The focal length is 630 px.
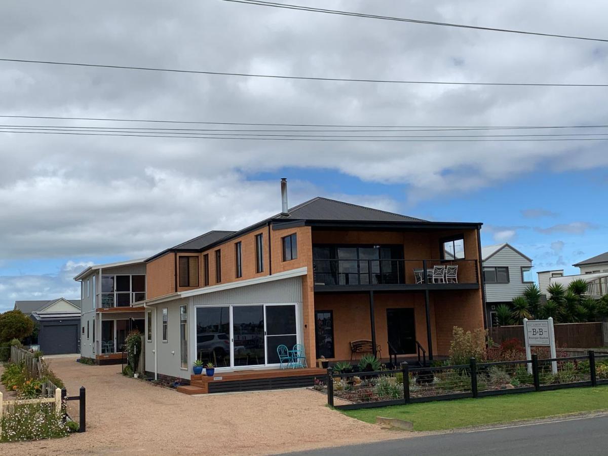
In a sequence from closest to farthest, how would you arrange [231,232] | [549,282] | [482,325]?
1. [482,325]
2. [231,232]
3. [549,282]

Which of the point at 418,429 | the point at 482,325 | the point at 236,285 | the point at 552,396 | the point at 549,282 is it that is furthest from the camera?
the point at 549,282

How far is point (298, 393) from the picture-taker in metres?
18.1

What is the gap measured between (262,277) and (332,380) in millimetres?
6164

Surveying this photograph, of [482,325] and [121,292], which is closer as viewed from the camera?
[482,325]

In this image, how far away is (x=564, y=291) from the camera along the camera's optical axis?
36.1 meters

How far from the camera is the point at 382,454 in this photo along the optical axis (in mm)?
9961

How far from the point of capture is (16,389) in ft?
65.8

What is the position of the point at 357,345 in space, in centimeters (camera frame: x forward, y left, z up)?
(2486, -209, -462)

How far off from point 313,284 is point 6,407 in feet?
37.9

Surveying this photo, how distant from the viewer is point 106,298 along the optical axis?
37844 mm

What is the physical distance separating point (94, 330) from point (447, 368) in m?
27.0

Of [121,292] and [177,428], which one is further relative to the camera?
[121,292]

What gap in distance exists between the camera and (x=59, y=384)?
1666 centimetres

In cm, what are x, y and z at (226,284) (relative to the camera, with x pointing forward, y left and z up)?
(2036, 250, -181)

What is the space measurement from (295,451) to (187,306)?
10.2 m

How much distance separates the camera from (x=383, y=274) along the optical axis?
85.1 ft

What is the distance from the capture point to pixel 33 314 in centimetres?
5688

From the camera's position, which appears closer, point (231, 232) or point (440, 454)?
point (440, 454)

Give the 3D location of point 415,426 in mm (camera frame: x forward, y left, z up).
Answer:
(12672, -2221, -3972)

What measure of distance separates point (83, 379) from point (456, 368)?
15653 millimetres

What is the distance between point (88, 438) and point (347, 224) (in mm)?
12646

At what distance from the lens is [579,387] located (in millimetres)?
17688
